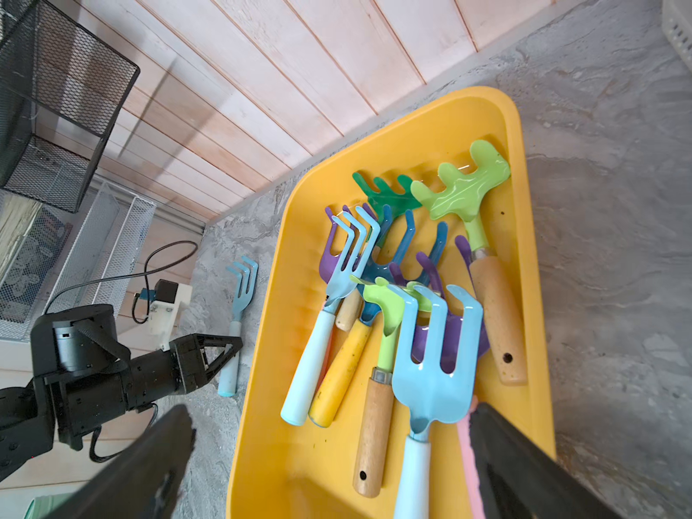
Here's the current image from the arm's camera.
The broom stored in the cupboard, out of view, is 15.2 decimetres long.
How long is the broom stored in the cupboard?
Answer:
The broom is 15.2 decimetres long.
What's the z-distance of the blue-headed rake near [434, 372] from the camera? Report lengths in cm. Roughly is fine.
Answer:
Around 21 cm.
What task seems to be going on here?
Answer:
Moving small hand rakes with robot arms
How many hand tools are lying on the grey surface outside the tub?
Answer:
One
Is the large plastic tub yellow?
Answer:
Yes, it is yellow
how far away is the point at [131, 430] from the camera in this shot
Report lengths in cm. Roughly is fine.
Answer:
Around 67 cm.
